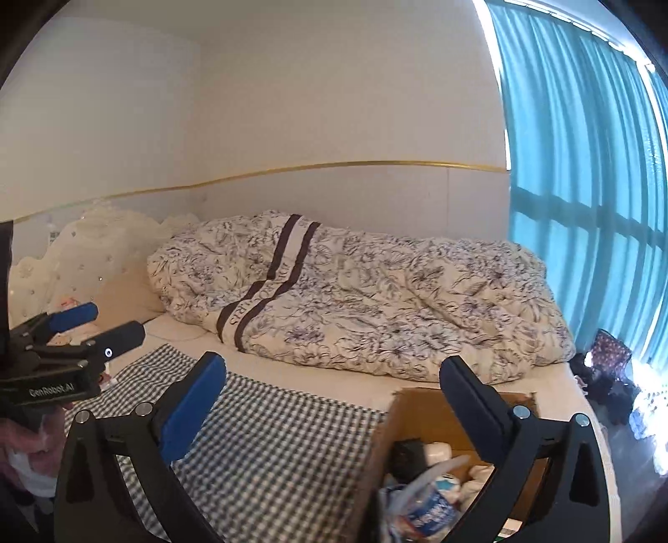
(1) How far away does the checked cloth located at (267, 438) sit from the point where this was shot (cm)? Answer in JSON.
Solution: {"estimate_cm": 42.6}
(2) Give me the depth of the point at (444, 275). I need it in cm. Answer in JSON.
Solution: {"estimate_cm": 74.4}
(3) Range to the point at (196, 460) (cm)? Answer in JSON.
Solution: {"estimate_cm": 34.4}
(4) Depth check: which is nearer the camera, the point at (220, 420) or the point at (172, 160)? Answer in JSON.
Solution: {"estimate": "point at (220, 420)"}
(5) depth of the point at (224, 237)
I need it in cm. Answer in JSON.
Solution: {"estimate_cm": 106.0}
